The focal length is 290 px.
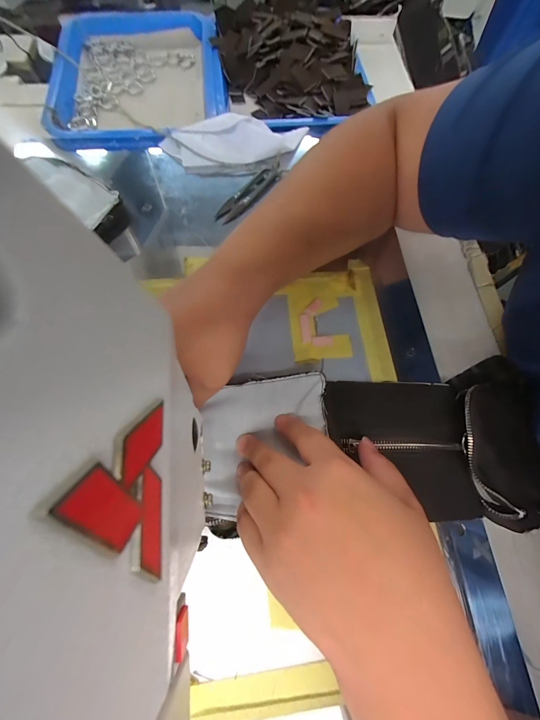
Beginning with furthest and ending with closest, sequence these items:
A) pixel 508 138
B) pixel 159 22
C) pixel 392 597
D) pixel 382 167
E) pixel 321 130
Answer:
1. pixel 159 22
2. pixel 321 130
3. pixel 382 167
4. pixel 508 138
5. pixel 392 597

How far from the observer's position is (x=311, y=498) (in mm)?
164

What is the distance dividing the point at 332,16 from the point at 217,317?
608 millimetres

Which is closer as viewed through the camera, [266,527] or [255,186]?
[266,527]

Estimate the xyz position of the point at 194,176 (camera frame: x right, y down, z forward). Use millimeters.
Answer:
(-96, -232, 367)

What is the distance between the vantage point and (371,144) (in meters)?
0.266

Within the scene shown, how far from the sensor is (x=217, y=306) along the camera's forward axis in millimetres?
203

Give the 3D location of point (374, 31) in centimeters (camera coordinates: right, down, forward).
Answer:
(18.2, -57.2, 50.4)

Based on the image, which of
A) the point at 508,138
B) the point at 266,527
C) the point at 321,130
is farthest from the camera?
the point at 321,130

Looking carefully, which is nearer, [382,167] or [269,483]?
[269,483]

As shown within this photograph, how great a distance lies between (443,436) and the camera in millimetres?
259

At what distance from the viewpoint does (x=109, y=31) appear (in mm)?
463

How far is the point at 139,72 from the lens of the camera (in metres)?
0.446

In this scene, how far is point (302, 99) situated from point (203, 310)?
0.403 meters

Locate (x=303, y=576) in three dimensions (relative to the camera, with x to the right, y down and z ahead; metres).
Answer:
(0.017, 0.112, 0.150)

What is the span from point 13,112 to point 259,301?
0.513 meters

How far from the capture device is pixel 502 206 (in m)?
0.223

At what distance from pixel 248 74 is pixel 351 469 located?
57.2cm

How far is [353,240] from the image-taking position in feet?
0.930

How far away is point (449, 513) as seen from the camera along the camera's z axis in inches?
9.27

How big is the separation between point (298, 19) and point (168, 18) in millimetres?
209

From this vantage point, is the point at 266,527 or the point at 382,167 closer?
the point at 266,527

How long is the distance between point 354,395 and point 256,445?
0.343 feet
